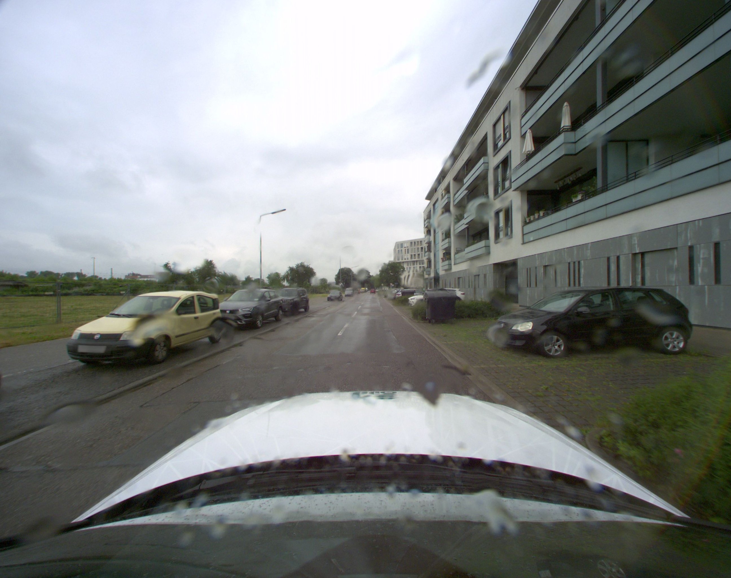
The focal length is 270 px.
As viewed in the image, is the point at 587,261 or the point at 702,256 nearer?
the point at 702,256

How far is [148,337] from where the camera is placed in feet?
18.7

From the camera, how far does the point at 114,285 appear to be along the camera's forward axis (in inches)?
2670

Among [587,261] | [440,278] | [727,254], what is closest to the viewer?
[727,254]

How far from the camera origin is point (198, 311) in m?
7.43

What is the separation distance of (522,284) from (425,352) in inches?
563

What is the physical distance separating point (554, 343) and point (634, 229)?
8286mm

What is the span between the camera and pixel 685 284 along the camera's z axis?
870 centimetres

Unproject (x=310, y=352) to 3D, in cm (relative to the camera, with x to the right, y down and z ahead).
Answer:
(-155, 165, 702)

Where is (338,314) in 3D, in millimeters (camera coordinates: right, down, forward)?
(-2080, 1761, 17860)

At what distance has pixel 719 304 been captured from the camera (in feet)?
25.9

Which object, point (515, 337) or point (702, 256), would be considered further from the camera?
point (702, 256)

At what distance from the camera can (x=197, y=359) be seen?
6504 millimetres

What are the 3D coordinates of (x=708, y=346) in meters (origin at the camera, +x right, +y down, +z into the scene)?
(7.75, 1.33, 6.28)

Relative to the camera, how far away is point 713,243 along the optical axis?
8.00 m

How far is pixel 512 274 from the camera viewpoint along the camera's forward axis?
892 inches

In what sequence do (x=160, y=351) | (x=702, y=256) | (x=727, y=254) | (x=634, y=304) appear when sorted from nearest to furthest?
(x=160, y=351), (x=634, y=304), (x=727, y=254), (x=702, y=256)

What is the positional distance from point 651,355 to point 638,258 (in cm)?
650

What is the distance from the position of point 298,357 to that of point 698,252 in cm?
1223

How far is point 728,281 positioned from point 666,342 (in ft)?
14.5

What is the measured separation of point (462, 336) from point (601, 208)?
30.0 ft

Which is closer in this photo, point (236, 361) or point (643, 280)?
point (236, 361)

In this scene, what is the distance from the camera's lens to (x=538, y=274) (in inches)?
650
